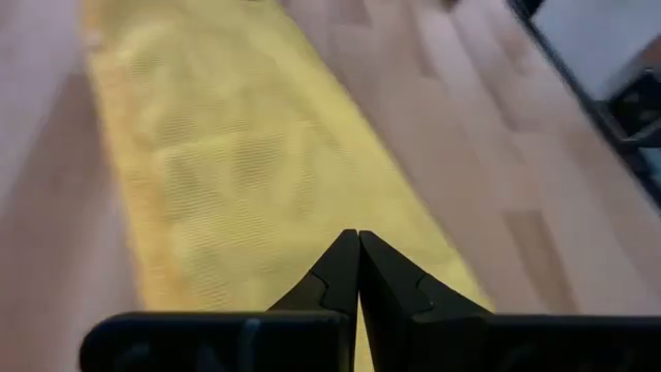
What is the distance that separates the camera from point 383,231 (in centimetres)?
18.8

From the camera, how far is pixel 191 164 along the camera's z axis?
188mm

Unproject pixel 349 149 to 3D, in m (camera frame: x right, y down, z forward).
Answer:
(0.011, -0.026, 0.217)

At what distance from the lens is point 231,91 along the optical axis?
0.743ft

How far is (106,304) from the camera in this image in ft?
0.464

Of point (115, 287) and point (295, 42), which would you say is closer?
point (115, 287)

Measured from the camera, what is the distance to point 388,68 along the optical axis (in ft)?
0.904

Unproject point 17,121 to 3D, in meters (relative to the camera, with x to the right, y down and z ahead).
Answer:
(-0.174, -0.037, 0.182)

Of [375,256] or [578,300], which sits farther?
[578,300]

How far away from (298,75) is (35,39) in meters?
0.174

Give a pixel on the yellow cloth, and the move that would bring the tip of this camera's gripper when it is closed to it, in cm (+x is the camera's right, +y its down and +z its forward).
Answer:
[238,164], offset (-6.5, -3.3, 8.5)

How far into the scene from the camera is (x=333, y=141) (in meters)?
0.219

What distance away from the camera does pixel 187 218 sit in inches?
6.71

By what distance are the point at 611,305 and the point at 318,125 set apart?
0.672ft

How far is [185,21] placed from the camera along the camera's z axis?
0.850 ft

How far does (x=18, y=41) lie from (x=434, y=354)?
0.978 feet

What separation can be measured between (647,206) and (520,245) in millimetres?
127

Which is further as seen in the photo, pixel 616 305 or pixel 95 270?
pixel 616 305
